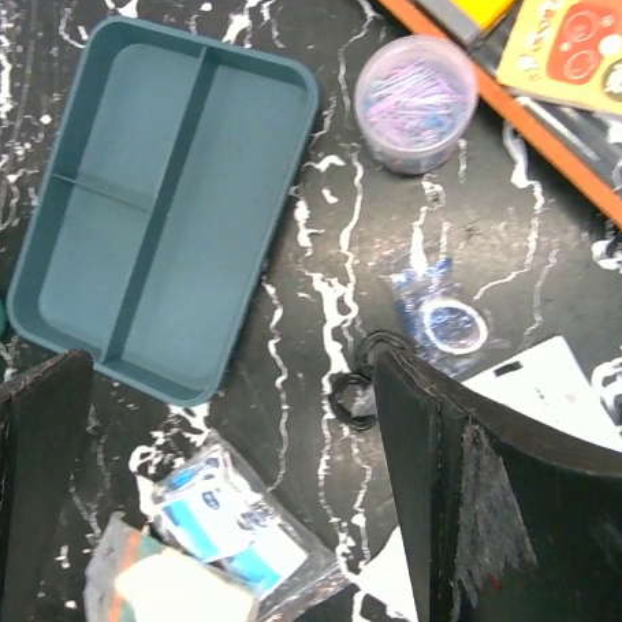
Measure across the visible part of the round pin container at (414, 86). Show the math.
Actual size ≈ 6.0 cm
Opposite edges: (358, 75), (466, 129)
Size in pixels = sqrt((466 - 358)^2 + (129 - 75)^2) = 121 px
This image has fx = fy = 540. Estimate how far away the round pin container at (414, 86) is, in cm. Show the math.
Distance = focal length * actual size / size in pixels = 540 * 6.0 / 121 = 26.8 cm
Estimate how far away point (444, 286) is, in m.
0.305
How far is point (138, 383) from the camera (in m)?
0.333
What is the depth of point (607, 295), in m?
0.293
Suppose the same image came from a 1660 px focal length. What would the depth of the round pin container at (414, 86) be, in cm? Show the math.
Distance = focal length * actual size / size in pixels = 1660 * 6.0 / 121 = 82.3 cm
